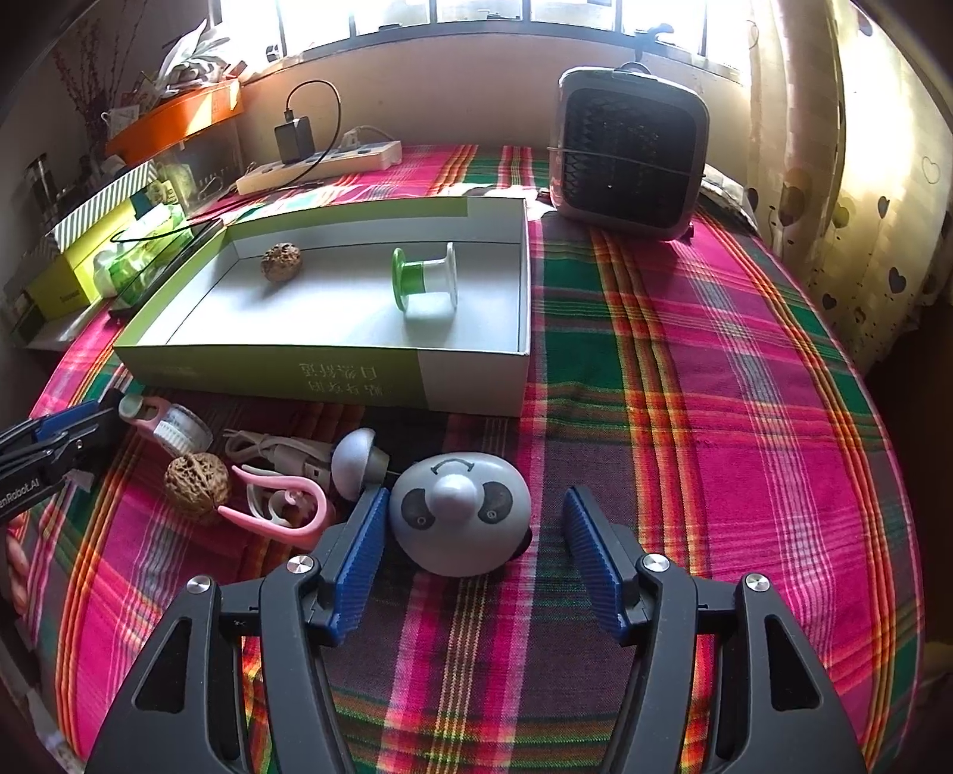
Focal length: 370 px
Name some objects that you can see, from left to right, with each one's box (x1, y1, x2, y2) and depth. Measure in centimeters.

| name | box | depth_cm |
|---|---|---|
| green white cardboard box | [114, 195, 530, 416] | 18.2 |
| white bottle cap | [153, 404, 213, 457] | 11.9 |
| pink plastic clip | [218, 466, 334, 551] | 10.2 |
| white cable | [222, 429, 332, 491] | 12.3 |
| white power strip | [236, 141, 402, 195] | 36.6 |
| black power adapter | [274, 109, 315, 164] | 36.1 |
| grey mushroom-shaped object | [331, 427, 390, 502] | 11.2 |
| grey panda head toy | [389, 452, 532, 577] | 10.0 |
| green plastic spool | [391, 242, 457, 312] | 17.4 |
| black portable heater | [550, 63, 709, 240] | 19.2 |

